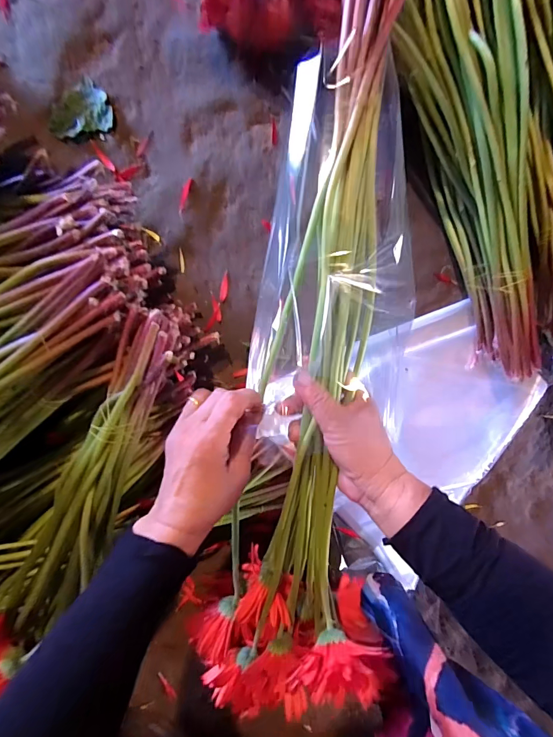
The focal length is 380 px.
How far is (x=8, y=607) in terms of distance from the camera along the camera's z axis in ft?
1.110

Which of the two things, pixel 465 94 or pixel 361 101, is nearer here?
pixel 361 101

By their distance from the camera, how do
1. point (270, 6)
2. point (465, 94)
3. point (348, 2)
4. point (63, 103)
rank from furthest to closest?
point (63, 103)
point (270, 6)
point (465, 94)
point (348, 2)

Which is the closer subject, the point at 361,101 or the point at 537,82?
the point at 361,101

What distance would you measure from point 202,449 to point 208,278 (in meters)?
0.291

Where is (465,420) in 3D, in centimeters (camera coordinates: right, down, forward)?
(25.1, 7.5, 47.0)

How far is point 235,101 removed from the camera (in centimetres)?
52.0

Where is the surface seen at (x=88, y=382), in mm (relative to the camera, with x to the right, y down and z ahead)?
(-174, 22, 378)

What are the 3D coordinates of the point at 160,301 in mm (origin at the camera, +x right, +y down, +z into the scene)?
(-136, -70, 500)

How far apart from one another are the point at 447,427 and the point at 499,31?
38.2 cm

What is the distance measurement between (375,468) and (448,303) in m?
0.304

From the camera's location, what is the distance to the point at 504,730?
180 mm

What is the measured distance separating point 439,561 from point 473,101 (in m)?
0.414

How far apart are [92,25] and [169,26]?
0.087 meters

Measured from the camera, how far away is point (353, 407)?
309 millimetres

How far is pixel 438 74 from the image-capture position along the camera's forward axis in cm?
39.8

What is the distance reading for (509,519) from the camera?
47.2 cm

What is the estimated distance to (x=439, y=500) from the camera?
260mm

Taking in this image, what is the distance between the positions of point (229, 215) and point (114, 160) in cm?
14.9

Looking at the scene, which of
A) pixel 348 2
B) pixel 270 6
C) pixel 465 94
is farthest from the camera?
pixel 270 6

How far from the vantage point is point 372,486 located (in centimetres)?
27.3

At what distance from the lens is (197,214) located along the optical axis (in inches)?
20.10

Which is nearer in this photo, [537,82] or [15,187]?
[537,82]
